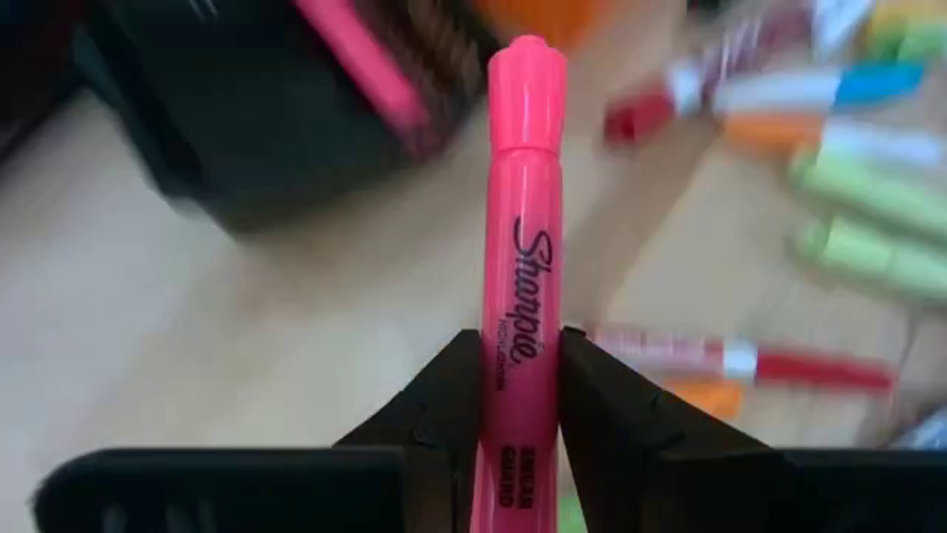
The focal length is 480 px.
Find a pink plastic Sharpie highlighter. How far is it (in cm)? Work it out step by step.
Pixel: (514, 490)
Edge pixels: (484, 284), (559, 286)
Apparent size = √((559 − 484)² + (286 − 284)²) = 75 px
True size ≈ 1.5 cm
Depth = focal length × true size ÷ apparent size = 480 × 1.5 ÷ 75 = 9.6 cm
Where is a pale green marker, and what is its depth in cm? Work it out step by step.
Pixel: (853, 250)
Edge pixels: (866, 280), (881, 232)
Apparent size = √((881 − 866)² + (280 − 232)²) = 50 px
True size ≈ 1.8 cm
Depth = focal length × true size ÷ apparent size = 480 × 1.8 ÷ 50 = 17.3 cm
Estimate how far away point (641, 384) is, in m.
0.078
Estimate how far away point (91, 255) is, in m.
0.180
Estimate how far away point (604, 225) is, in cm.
18.5
